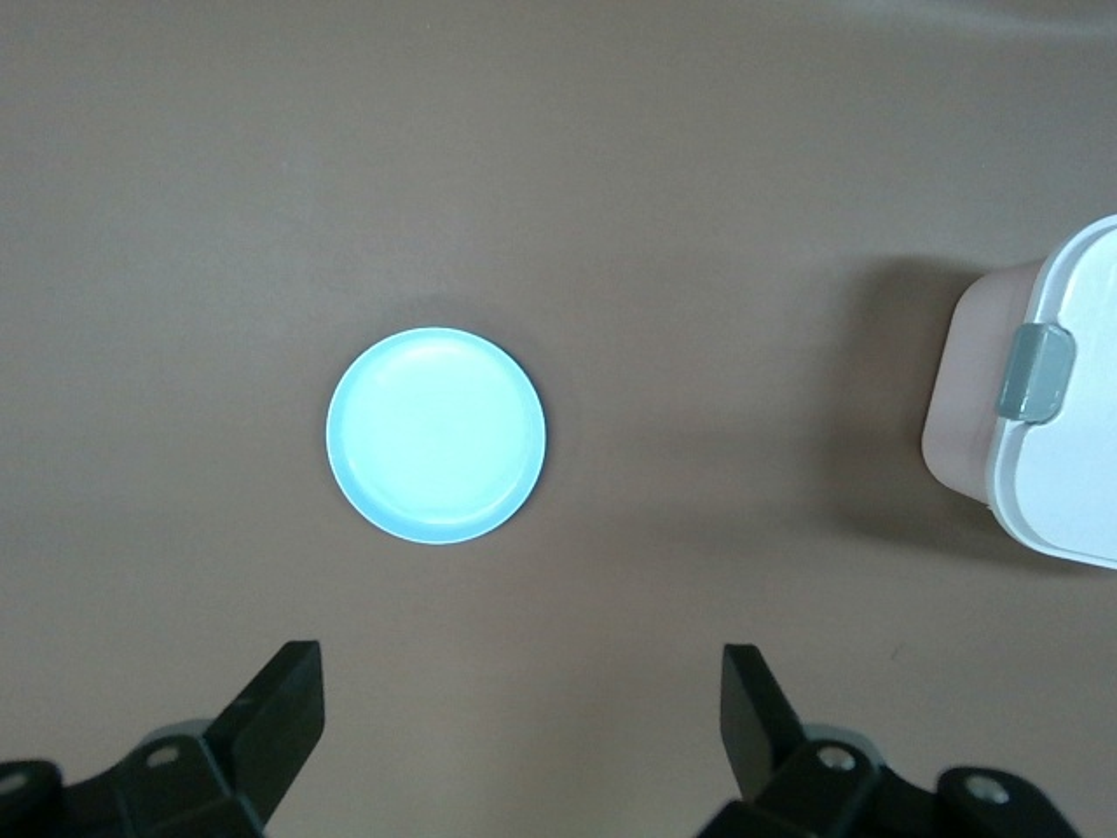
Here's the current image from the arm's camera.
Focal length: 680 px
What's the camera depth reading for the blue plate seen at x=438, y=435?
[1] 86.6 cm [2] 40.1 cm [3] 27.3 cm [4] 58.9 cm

4

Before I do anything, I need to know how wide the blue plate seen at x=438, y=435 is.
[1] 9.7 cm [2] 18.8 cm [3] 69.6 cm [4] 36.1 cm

2

